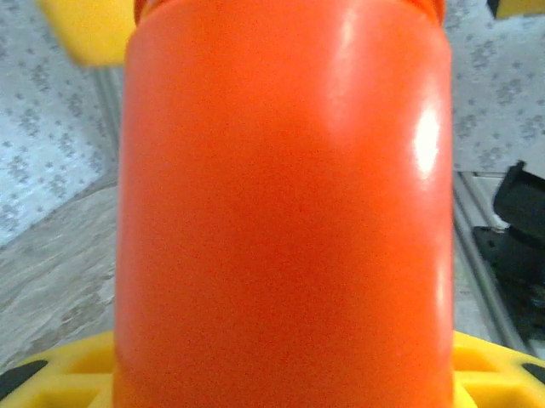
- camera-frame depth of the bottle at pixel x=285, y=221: 4.5 cm
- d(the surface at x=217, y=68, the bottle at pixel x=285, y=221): 2.3 cm
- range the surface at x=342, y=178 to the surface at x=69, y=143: 77.9 cm
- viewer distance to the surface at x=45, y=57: 61.9 cm
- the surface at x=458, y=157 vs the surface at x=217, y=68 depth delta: 63.6 cm
